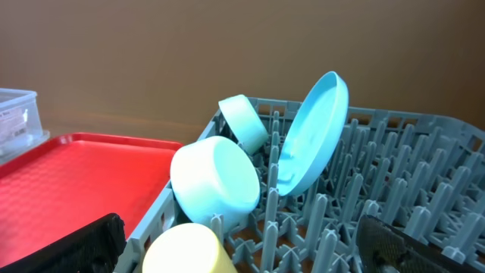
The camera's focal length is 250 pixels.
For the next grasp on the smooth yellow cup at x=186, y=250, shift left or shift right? Left
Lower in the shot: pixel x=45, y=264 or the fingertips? Pixel x=45, y=264
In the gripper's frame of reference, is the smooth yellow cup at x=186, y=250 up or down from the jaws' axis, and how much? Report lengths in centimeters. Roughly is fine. Down 8 cm
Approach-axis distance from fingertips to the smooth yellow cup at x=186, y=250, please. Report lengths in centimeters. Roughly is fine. Roughly 5 cm
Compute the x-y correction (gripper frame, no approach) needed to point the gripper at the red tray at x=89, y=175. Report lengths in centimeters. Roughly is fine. Left 27 cm, down 17 cm
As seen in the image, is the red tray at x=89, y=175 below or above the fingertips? Above
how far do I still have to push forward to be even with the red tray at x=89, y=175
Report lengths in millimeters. Roughly 288 mm
